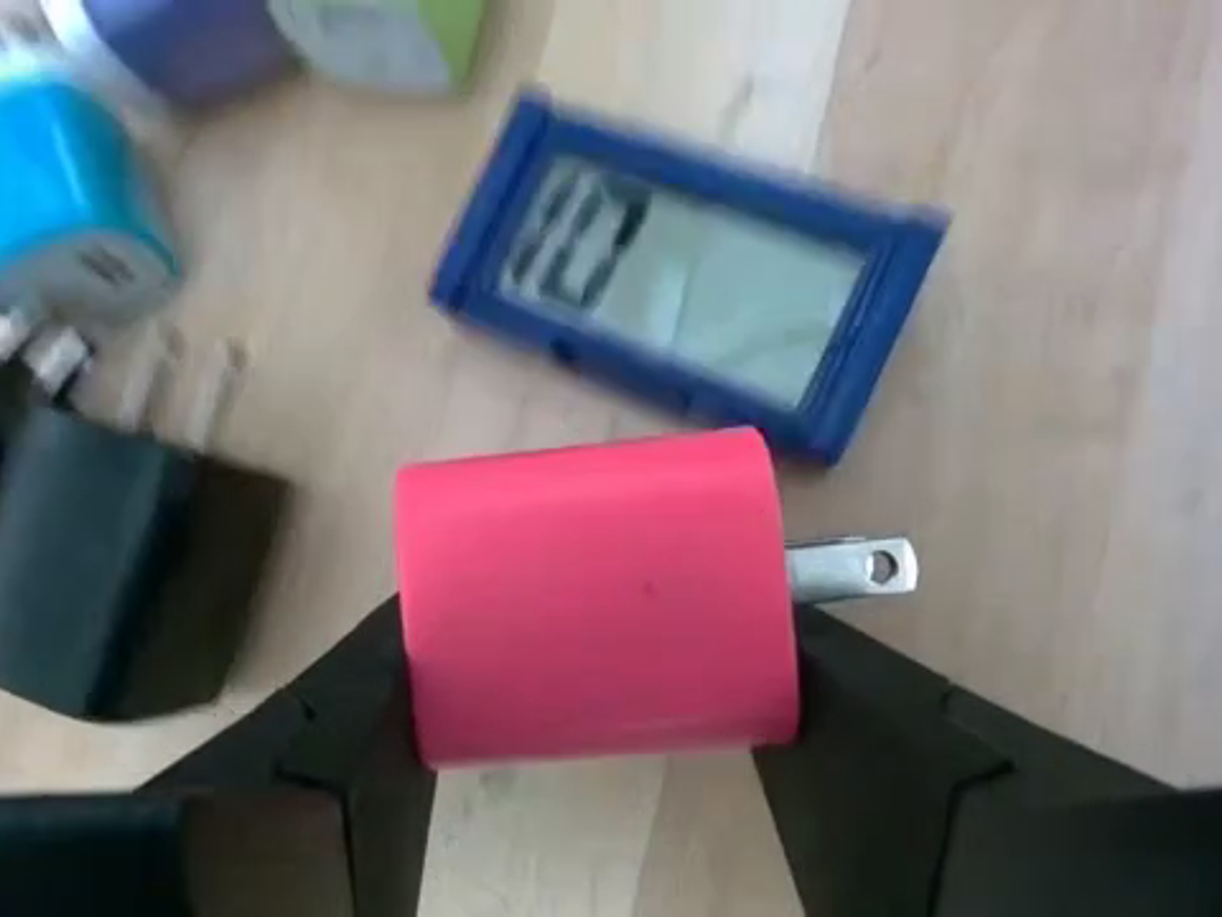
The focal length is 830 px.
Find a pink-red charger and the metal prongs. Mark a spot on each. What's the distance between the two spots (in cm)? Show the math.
Pink-red charger: pixel (594, 632), depth ~ 8.3 cm
Metal prongs: pixel (854, 561), depth ~ 9.2 cm
Difference in the image plane ~ 3.1 cm
Depth difference = 9.2 - 8.3 = 0.9 cm
Distance = sqrt(difference in the image plane**2 + depth difference**2) = sqrt(3.1**2 + 0.9**2) = 3.2 cm
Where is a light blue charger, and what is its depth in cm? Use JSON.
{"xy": [42, 207], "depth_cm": 12.2}
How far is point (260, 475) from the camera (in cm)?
12.7
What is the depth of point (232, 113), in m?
0.151
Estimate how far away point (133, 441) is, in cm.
10.8
